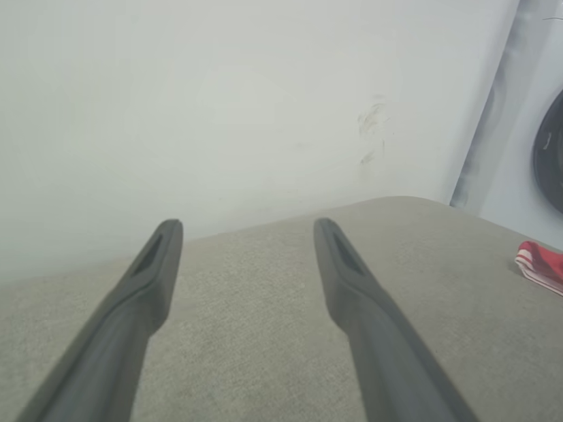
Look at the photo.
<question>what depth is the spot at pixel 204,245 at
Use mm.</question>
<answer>The spot at pixel 204,245 sits about 383 millimeters away.</answer>
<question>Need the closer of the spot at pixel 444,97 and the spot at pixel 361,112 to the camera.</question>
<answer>It looks like the spot at pixel 361,112 is nearer.</answer>
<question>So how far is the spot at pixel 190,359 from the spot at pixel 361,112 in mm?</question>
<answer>Approximately 618 millimeters.</answer>
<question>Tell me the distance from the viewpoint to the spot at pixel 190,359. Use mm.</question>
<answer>Looks like 226 millimeters.</answer>
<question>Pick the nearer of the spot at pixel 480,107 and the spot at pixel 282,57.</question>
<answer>The spot at pixel 282,57 is closer.</answer>
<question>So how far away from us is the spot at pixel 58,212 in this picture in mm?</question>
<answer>It's about 424 millimeters away.</answer>
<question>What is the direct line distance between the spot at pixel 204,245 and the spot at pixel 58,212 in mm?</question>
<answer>The distance is about 215 millimeters.</answer>
